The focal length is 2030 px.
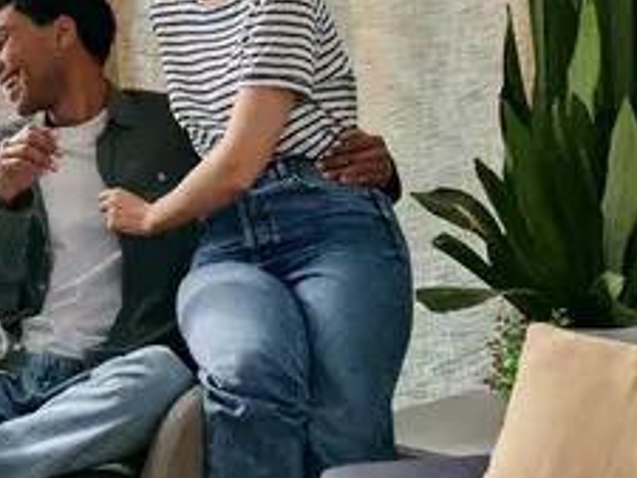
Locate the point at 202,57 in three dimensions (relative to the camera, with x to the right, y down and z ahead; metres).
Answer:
(-0.18, -0.29, 3.24)

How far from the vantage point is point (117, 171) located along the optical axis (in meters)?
3.32

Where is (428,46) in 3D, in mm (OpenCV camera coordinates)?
(218, -383, 4124)

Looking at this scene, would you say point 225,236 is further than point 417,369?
No

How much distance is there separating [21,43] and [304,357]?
0.79 meters

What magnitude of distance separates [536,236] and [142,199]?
623mm

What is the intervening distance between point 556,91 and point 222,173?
627mm

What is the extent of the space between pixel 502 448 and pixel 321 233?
69 centimetres

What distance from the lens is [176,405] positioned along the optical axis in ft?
9.44

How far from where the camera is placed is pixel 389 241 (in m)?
3.13

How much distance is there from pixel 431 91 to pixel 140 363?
1332 millimetres

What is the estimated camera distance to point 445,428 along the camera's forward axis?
3.27 meters

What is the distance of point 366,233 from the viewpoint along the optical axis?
3.11 metres

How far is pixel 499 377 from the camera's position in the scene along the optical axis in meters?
3.37

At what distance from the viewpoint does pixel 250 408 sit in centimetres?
280

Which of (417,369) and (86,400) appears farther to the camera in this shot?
(417,369)

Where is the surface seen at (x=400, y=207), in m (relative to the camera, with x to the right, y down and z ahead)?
(0.16, -0.06, 4.13)

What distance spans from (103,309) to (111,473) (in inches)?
16.8

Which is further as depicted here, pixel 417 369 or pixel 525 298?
pixel 417 369

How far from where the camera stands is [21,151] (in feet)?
10.2

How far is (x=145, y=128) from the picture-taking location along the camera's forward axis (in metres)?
3.36
